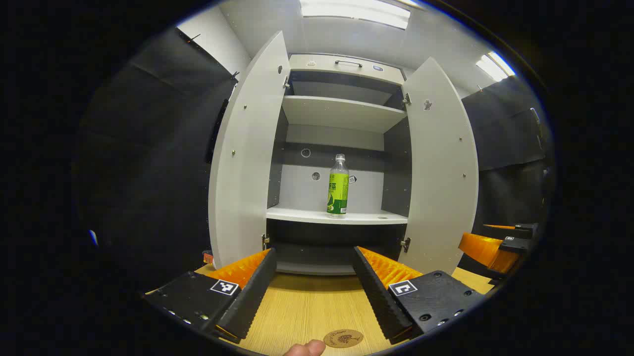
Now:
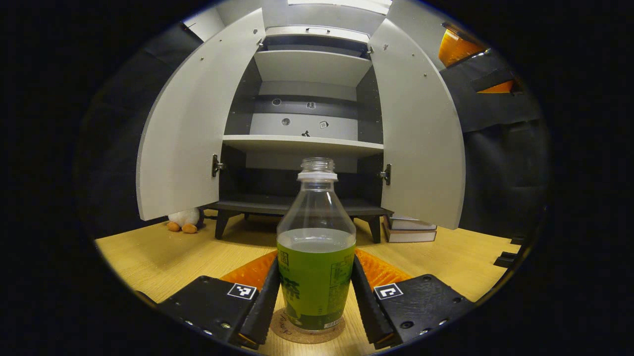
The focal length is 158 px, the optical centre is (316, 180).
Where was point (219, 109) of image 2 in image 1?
[260, 193]
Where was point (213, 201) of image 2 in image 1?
hidden
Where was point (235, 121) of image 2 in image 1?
[269, 187]
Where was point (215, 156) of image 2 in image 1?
[263, 235]
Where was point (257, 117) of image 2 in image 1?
[287, 169]
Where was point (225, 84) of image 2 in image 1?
[260, 163]
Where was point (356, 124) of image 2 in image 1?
[382, 178]
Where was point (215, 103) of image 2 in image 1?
[256, 191]
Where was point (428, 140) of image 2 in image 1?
[444, 235]
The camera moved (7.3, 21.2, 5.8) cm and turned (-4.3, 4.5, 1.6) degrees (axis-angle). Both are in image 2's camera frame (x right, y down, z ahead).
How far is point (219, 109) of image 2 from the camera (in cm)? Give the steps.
Same point in image 1: (260, 193)
Lens distortion: too large to triangulate
Estimated depth ≈ 29.9 cm
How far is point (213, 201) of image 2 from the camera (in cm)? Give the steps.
Same point in image 1: hidden, so can't triangulate
Estimated depth ≈ 32.5 cm
